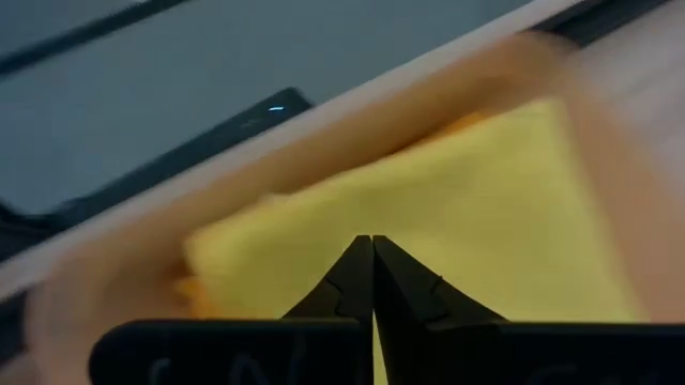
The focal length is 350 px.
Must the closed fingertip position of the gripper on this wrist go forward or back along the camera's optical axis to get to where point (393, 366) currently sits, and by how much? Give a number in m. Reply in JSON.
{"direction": "back", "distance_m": 0.030}

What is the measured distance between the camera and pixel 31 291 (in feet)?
0.459

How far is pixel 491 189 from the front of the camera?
0.475 ft

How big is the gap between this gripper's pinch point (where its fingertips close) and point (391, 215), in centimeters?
3.4

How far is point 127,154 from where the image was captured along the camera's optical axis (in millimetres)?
161

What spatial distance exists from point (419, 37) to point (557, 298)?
140mm

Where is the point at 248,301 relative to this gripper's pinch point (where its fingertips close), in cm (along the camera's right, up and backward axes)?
(-4.7, -2.1, -2.3)

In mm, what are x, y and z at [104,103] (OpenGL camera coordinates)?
(-118, 46, -168)

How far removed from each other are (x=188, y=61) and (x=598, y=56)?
214 millimetres

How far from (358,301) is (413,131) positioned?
0.119 m

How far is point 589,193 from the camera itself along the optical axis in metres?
0.163

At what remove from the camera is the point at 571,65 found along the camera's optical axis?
0.179 m

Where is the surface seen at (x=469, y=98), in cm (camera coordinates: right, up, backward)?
(6.2, 4.8, -17.2)

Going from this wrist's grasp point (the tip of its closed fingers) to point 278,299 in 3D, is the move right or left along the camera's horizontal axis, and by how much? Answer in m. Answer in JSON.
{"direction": "left", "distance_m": 0.036}

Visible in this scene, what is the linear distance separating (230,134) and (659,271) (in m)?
0.208

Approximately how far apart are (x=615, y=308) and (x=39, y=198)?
25.8 cm

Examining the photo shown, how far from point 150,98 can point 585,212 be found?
209 mm

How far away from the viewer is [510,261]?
0.475 ft

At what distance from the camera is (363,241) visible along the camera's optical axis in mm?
99

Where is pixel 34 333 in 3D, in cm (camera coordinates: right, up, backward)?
(-12.4, -5.5, -13.7)

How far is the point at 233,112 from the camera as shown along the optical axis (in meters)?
0.168

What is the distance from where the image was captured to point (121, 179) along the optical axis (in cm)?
15.8
